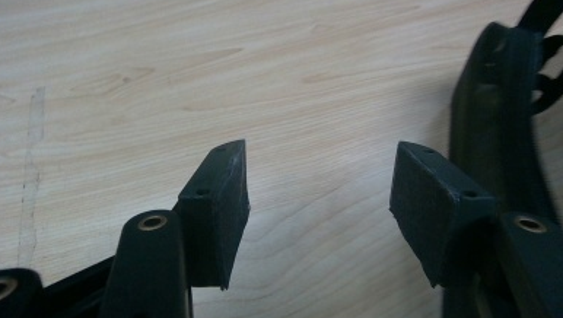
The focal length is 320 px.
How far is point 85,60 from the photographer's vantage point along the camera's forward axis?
26.5 cm

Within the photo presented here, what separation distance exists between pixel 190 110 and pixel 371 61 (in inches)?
5.80

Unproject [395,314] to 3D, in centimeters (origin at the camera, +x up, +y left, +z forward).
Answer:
(-7.6, -5.6, 15.3)

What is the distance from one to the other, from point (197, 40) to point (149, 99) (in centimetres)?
7.5

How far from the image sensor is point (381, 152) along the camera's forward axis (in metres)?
0.206

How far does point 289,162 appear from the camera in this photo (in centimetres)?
20.4

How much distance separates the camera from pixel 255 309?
6.20 inches

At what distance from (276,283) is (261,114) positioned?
115 mm

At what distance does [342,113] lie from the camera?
0.739 feet

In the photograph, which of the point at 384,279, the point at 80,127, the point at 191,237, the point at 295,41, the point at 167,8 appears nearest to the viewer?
the point at 191,237

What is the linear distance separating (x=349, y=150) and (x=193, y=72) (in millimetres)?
139

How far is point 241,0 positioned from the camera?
0.308 m

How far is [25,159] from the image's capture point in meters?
0.212

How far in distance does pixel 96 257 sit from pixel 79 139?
0.089m

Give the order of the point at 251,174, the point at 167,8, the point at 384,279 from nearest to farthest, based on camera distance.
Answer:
1. the point at 384,279
2. the point at 251,174
3. the point at 167,8

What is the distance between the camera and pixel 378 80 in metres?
0.242

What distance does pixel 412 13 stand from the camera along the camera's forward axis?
290 mm

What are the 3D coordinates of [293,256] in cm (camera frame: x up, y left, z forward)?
(-5.2, -0.7, 17.1)

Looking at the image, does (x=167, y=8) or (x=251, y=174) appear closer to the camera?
(x=251, y=174)

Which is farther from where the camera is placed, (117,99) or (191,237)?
(117,99)

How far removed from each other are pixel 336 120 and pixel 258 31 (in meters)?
0.119

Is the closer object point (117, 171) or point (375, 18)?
point (117, 171)

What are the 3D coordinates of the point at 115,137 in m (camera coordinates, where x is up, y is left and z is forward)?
(0.014, 0.113, 0.219)
